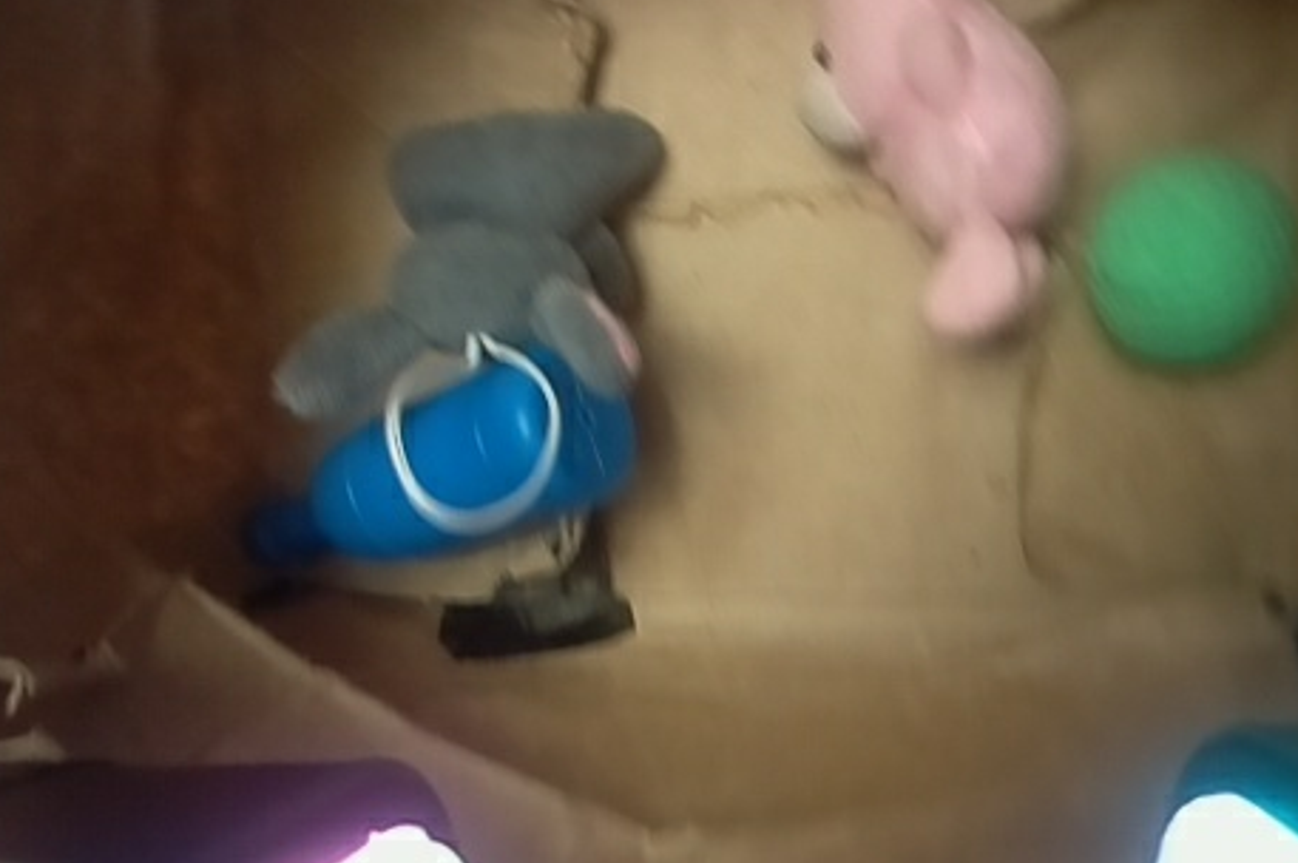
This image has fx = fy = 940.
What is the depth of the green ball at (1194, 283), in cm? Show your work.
True span ~ 3.9 cm
Opposite edges: (1194, 157), (1194, 367)
Span in pixels = 367 - 157 = 210 px
Depth = focal length * true span / span in pixels = 940 * 3.9 / 210 = 17.5 cm
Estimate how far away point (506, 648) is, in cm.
21.7
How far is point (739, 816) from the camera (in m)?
0.169
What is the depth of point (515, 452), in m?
0.166
